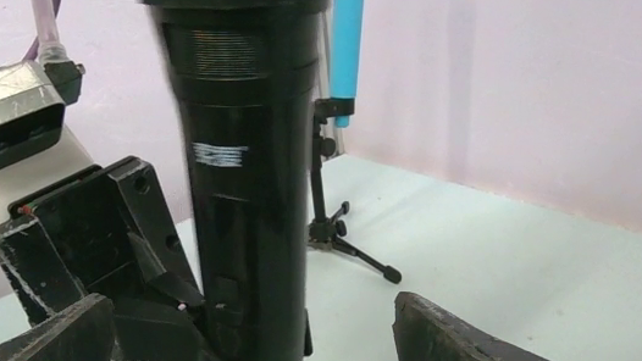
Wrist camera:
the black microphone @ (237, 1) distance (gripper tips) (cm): 7.9
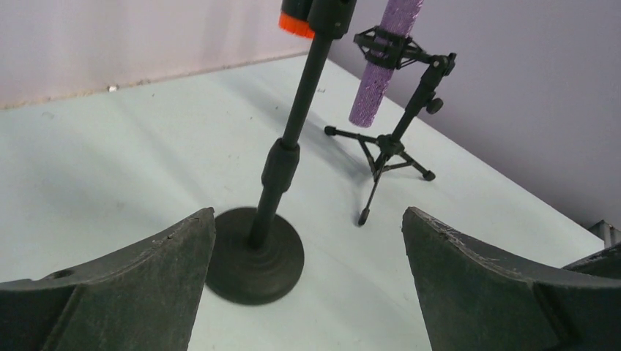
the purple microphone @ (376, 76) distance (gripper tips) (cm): 32.9
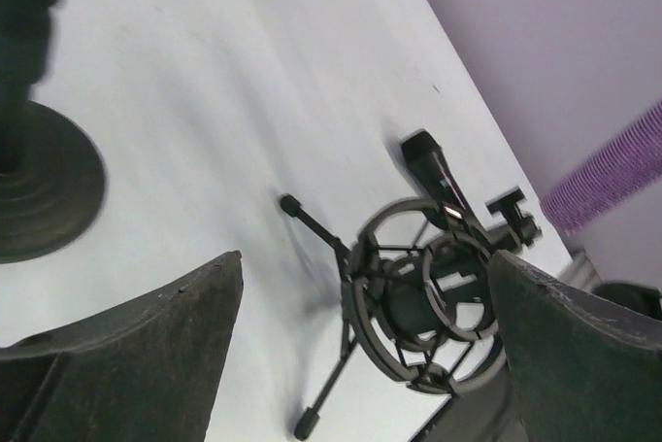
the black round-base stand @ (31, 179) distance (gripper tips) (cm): 23.0
